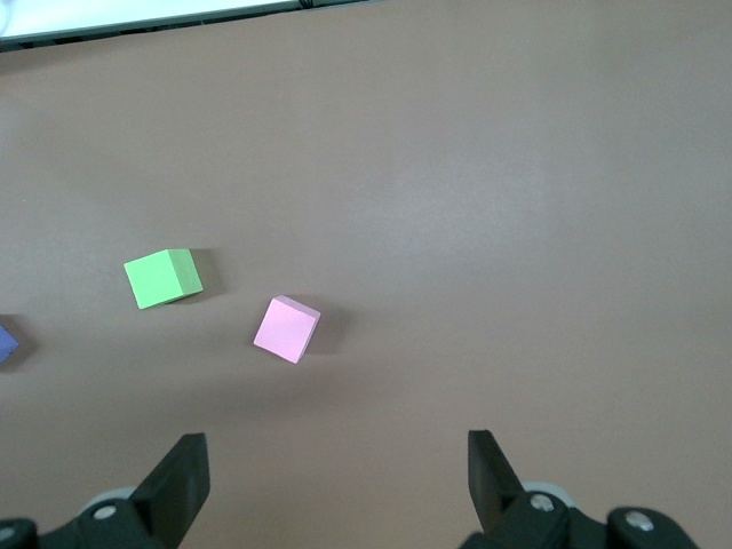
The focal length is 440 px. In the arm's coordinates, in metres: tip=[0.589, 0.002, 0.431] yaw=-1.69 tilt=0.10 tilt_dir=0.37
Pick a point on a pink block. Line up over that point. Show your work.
Pink block: at (288, 325)
Going straight down, the gripper lands at: (373, 312)
Gap right in the image ≈ -0.100 m
Gap up in the image ≈ -0.009 m
Image right, in the arm's axes = (cos(yaw), sin(yaw)) = (cos(-1.69), sin(-1.69)) = (-0.119, -0.993)
Image up, in the arm's axes = (-sin(yaw), cos(yaw)) = (0.993, -0.119)
Move = gap right × image right + gap up × image up = -0.100 × (-0.119, -0.993) + (-0.009) × (0.993, -0.119) = (0.003, 0.100) m
Goal = tip + move = (0.589, 0.002) + (0.003, 0.100) = (0.592, 0.102) m
Length of the move = √(0.003² + 0.100²) = 0.100 m
Lined up already (within 0.02 m)? 0.100 ≥ 0.02, so no
